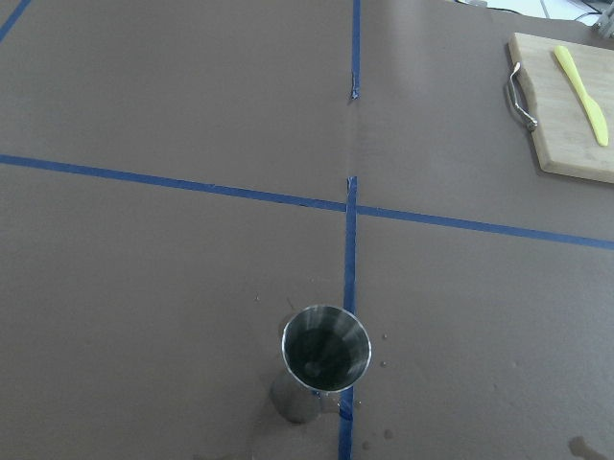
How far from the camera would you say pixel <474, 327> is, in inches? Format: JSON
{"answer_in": 15.0}
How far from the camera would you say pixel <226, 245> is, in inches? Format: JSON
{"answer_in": 15.4}
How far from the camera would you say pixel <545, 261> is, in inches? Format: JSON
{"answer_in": 16.8}
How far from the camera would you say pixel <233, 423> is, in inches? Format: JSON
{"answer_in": 12.5}
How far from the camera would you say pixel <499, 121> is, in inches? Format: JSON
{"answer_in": 20.8}
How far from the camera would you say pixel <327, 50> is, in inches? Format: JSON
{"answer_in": 22.0}
